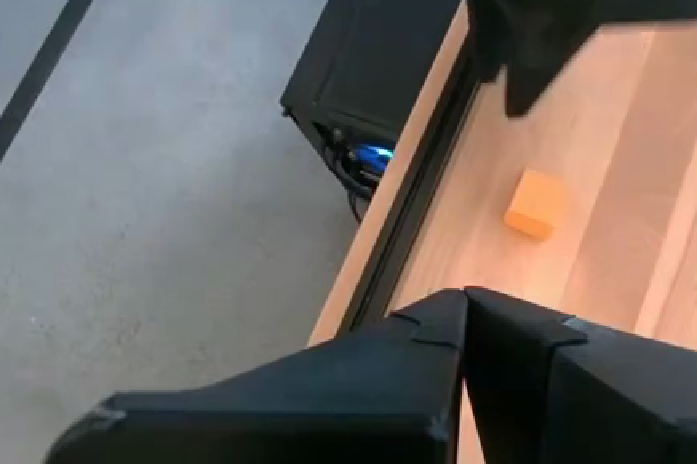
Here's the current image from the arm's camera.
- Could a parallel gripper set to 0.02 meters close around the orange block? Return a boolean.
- false
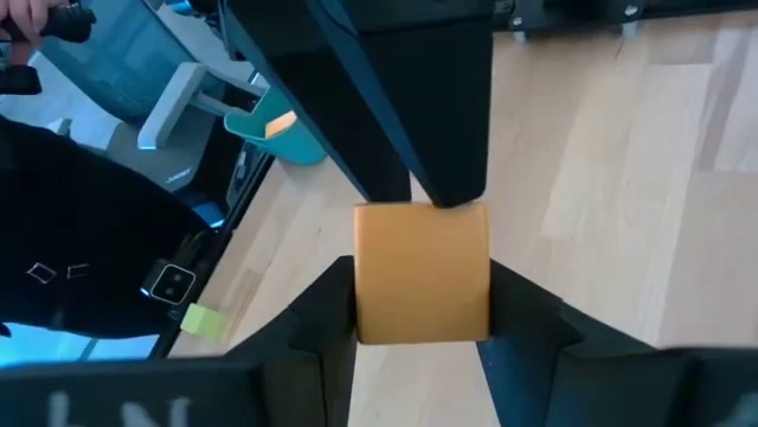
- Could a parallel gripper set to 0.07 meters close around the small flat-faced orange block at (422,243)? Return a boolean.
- true
